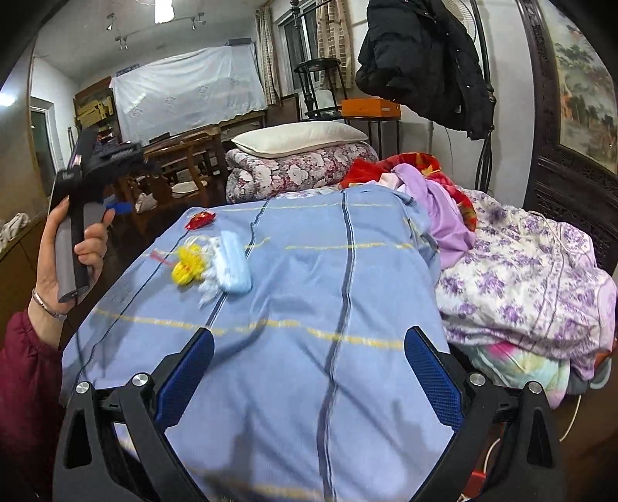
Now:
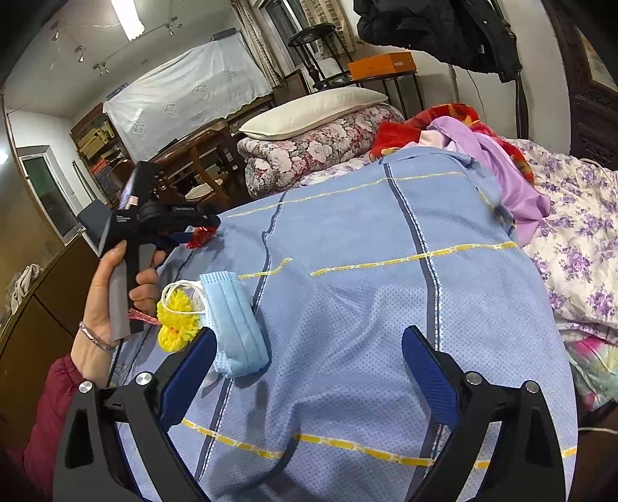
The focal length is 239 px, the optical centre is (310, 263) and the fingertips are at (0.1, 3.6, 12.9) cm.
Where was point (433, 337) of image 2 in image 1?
[346, 280]
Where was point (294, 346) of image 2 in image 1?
[267, 280]
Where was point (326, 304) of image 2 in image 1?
[289, 262]
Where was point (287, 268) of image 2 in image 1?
[266, 243]
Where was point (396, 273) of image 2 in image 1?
[332, 252]
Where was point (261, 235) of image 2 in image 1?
[250, 224]
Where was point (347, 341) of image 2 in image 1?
[299, 279]
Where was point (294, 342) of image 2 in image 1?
[267, 278]
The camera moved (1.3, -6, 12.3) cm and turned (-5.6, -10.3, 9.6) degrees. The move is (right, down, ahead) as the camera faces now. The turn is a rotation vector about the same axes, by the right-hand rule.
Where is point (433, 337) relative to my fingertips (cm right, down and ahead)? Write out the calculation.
In image 1: (346, 280)
Lens distortion: too large to triangulate
Depth by eye ≈ 12.4 cm
Right of the camera ≈ 7.4 cm
Down from the camera ≈ 4.4 cm
From the fingertips = (right, down, depth) - fingertips = (7.4, 4.4, 12.4) - (0.1, 3.6, 12.9) = (7.3, 0.8, -0.5) cm
Is that point where the fingertips would close? no
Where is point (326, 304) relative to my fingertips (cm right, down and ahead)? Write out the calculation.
In image 1: (289, 262)
Lens distortion: small
With the camera's turn undone = (289, 262) rotated by (5.6, 10.3, -9.6) degrees = (330, 239)
Disparity in y = 239 - 304 = -65 px
Pixels from centre = 239 - 263 = -24 px
Depth = (focal length × move down - pixels from centre × move ahead) / disparity = (239 × (-6) - (-24) × 12.3) / (-65) = (-1434 - (-295.2)) / (-65) = -1138.8 / (-65) = 17.5 cm
Right of the camera = (x - centre x) × depth / focal length = (326 - 310) × 17.5 / 239 = 1.2 cm
Down from the camera = (y - centre y) × depth / focal length = (304 - 263) × 17.5 / 239 = 3.0 cm
From the fingertips = (right, down, depth) - fingertips = (1.2, 3.0, 17.5) - (0.1, 3.6, 12.9) = (1.1, -0.6, 4.6) cm
Is that point where the fingertips would close? no
